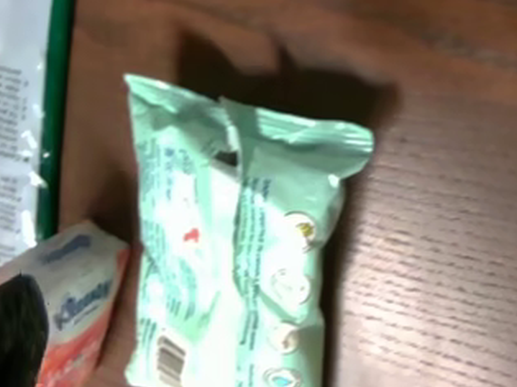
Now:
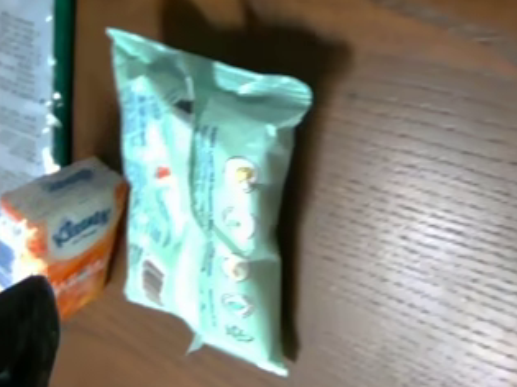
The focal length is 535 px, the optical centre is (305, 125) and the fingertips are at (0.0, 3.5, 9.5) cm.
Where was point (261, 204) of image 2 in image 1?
[316, 263]
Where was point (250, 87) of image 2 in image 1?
[301, 135]
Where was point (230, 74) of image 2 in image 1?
[277, 121]
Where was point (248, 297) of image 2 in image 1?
[296, 370]
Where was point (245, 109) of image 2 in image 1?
[299, 158]
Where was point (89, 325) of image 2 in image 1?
out of view
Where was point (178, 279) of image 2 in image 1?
[203, 356]
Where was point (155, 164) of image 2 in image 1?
[182, 225]
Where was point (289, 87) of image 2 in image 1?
[347, 133]
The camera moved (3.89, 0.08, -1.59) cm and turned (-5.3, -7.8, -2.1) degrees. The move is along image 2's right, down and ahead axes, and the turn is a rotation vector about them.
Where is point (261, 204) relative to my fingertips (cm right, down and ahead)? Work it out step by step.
Match in image 1: (316, 263)
Lens distortion: small
Corrected for the turn = (316, 263) rotated by (5.3, 7.8, 2.1) degrees = (384, 214)
Shift in x = 384 − 261 = 123 px
Pixels from centre = 384 − 305 = 79 px
Depth = (focal length × move right − pixels from centre × move ahead) ÷ shift = (535 × 3.89 − 79 × (-1.59)) ÷ 123 = (2081.15 − (-125.61)) ÷ 123 = 2206.76 ÷ 123 = 17.9 cm
Right of the camera = (x − centre x) × depth ÷ focal length = (261 − 305) × 17.9 ÷ 535 = -1.5 cm
Down from the camera = (y − centre y) × depth ÷ focal length = (204 − 125) × 17.9 ÷ 535 = 2.6 cm
From the fingertips = (right, down, depth) − fingertips = (-1.5, 2.6, 17.9) − (0.0, 3.5, 9.5) = (-1.5, -0.9, 8.4) cm
Is that point where the fingertips would close? no
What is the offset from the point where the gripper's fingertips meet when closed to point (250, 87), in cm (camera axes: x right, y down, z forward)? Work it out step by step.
Match in image 1: (301, 135)
Lens distortion: small
Corrected for the turn = (301, 135) rotated by (5.3, 7.8, 2.1) degrees = (375, 86)
Shift in x = 375 − 250 = 125 px
Pixels from centre = 375 − 305 = 70 px
Depth = (focal length × move right − pixels from centre × move ahead) ÷ shift = (535 × 3.89 − 70 × (-1.59)) ÷ 125 = (2081.15 − (-111.3)) ÷ 125 = 2192.45 ÷ 125 = 17.5 cm
Right of the camera = (x − centre x) × depth ÷ focal length = (250 − 305) × 17.5 ÷ 535 = -1.8 cm
Down from the camera = (y − centre y) × depth ÷ focal length = (87 − 125) × 17.5 ÷ 535 = -1.2 cm
From the fingertips = (right, down, depth) − fingertips = (-1.8, -1.2, 17.5) − (0.0, 3.5, 9.5) = (-1.8, -4.7, 8.0) cm
Is that point where the fingertips would close? no
